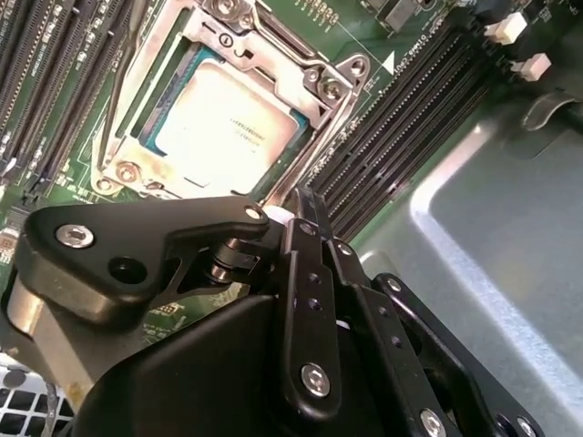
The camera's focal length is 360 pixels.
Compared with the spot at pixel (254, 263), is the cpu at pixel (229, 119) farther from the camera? Yes.
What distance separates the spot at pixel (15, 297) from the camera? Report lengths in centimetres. Around 6.5 cm.
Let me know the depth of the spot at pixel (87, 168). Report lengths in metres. Around 0.137 m.
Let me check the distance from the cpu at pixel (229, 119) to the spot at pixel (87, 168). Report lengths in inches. Around 2.3 in.
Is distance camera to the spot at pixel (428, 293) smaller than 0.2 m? Yes.
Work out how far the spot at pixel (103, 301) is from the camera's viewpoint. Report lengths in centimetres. Around 6.1 cm.
